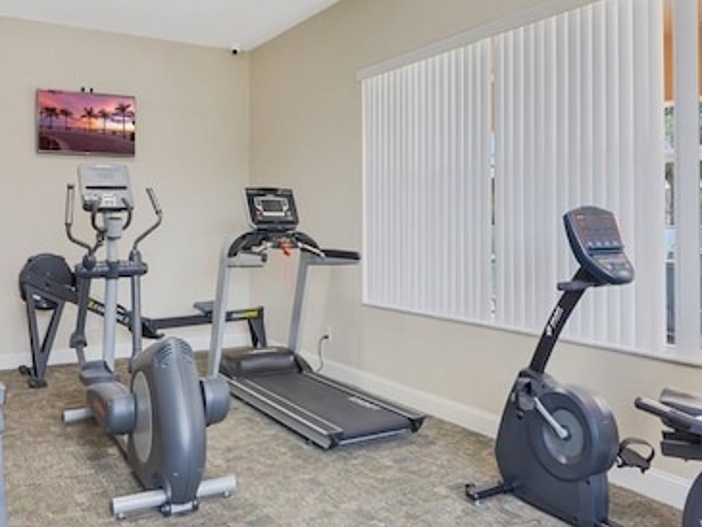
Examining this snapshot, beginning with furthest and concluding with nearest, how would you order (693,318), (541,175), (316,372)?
(316,372) → (541,175) → (693,318)

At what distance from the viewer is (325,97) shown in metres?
5.29

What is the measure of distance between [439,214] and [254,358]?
5.55 feet

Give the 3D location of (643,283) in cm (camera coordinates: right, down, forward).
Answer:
(133, 8, 320)

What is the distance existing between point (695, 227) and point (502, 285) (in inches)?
43.3

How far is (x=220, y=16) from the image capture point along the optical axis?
5.29 metres

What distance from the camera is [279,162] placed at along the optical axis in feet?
19.5

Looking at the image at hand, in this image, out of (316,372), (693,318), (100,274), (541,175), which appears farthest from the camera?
(316,372)

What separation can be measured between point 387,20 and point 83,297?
9.49ft

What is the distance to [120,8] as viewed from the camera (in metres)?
5.03

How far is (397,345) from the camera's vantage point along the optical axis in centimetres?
464

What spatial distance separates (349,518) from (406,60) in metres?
2.88

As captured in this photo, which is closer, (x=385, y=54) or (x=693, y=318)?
(x=693, y=318)

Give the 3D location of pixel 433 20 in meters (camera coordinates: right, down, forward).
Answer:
(0.52, -1.56, 4.19)

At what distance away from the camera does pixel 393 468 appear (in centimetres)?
345

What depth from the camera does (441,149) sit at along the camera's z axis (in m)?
4.26

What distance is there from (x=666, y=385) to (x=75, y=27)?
515 cm

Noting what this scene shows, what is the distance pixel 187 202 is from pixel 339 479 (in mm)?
3613

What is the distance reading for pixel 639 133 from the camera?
10.4ft

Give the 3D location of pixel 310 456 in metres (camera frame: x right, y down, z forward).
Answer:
(-0.23, 1.01, 3.59)

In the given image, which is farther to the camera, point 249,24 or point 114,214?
point 249,24

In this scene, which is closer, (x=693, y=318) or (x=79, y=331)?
(x=693, y=318)

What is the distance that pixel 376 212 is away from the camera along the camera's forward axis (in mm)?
4852
